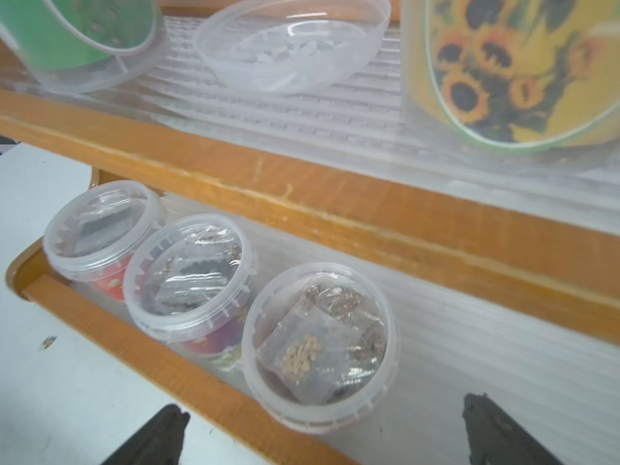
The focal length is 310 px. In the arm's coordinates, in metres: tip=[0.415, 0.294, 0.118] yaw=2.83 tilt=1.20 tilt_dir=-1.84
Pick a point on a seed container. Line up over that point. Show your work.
Seed container: pixel (319, 347)
Going straight down, the gripper lands at: (309, 427)
Offset right in the picture ≈ 0.005 m
Offset up in the picture ≈ 0.028 m
Picture right, in the arm's axes = (cos(yaw), sin(yaw)) = (cos(2.83), sin(2.83)) = (-0.952, 0.307)
Picture up, in the arm's axes = (-sin(yaw), cos(yaw)) = (-0.307, -0.952)
Move = offset right × picture right + offset up × picture up = 0.005 × (-0.952, 0.307) + 0.028 × (-0.307, -0.952) = (-0.013, -0.025) m
Target = tip + move = (0.415, 0.294) + (-0.013, -0.025) = (0.402, 0.269) m
Length of the move = √((-0.013)² + (-0.025)²) = 0.028 m
Lined up to begin with (within 0.02 m)? 0.028 ≥ 0.02, so no
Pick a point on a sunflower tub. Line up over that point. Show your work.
Sunflower tub: pixel (549, 42)
Going straight down, the gripper lands at: (309, 427)
Offset right in the picture ≈ 0.053 m
Offset up in the picture ≈ 0.034 m
Picture right, in the arm's axes = (cos(yaw), sin(yaw)) = (cos(2.83), sin(2.83)) = (-0.952, 0.307)
Picture up, in the arm's axes = (-sin(yaw), cos(yaw)) = (-0.307, -0.952)
Move = offset right × picture right + offset up × picture up = 0.053 × (-0.952, 0.307) + 0.034 × (-0.307, -0.952) = (-0.061, -0.016) m
Target = tip + move = (0.415, 0.294) + (-0.061, -0.016) = (0.354, 0.278) m
Length of the move = √((-0.061)² + (-0.016)²) = 0.063 m
Lined up to begin with (within 0.02 m)? 0.063 ≥ 0.02, so no
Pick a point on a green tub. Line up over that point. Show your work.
Green tub: pixel (80, 9)
Going straight down, the gripper lands at: (309, 427)
Offset right in the picture ≈ -0.077 m
Offset up in the picture ≈ 0.111 m
Picture right, in the arm's axes = (cos(yaw), sin(yaw)) = (cos(2.83), sin(2.83)) = (-0.952, 0.307)
Picture up, in the arm's axes = (-sin(yaw), cos(yaw)) = (-0.307, -0.952)
Move = offset right × picture right + offset up × picture up = -0.077 × (-0.952, 0.307) + 0.111 × (-0.307, -0.952) = (0.039, -0.129) m
Target = tip + move = (0.415, 0.294) + (0.039, -0.129) = (0.454, 0.165) m
Length of the move = √(0.039² + (-0.129)²) = 0.135 m
Lined up to begin with (within 0.02 m)? 0.135 ≥ 0.02, so no
